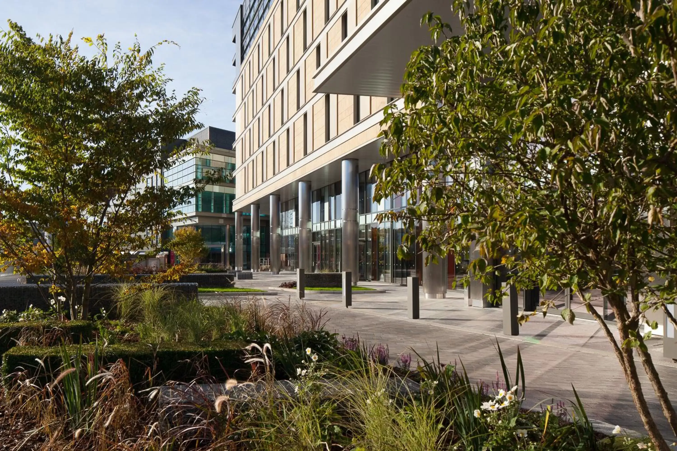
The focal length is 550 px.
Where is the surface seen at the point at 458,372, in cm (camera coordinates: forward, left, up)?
(767, -166, -204)

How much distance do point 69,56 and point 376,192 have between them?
316 inches

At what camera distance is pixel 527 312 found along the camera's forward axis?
49.2ft

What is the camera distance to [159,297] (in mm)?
11422

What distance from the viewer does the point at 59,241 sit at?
872 centimetres

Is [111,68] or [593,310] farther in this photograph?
[111,68]

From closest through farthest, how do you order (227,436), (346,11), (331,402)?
(227,436)
(331,402)
(346,11)

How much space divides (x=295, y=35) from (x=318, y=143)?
31.0 feet

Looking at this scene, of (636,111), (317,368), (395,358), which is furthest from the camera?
(395,358)

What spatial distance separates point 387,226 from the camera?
32.2m

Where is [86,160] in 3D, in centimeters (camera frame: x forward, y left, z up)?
(933, 425, 109)

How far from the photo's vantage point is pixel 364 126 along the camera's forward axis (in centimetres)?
2656

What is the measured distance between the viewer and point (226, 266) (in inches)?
2437

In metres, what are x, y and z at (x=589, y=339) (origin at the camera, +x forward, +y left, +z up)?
(11.29, -5.12, -2.32)

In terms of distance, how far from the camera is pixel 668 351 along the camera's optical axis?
9.12 m

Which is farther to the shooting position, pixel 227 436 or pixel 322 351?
pixel 322 351

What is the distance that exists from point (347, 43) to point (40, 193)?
37.2 feet

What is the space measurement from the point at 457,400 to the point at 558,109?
256cm

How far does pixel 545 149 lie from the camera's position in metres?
2.49

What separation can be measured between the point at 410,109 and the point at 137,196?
7.57 meters

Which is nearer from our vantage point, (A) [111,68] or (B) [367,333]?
(A) [111,68]

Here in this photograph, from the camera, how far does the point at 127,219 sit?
383 inches

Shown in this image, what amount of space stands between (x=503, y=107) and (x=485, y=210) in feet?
2.13
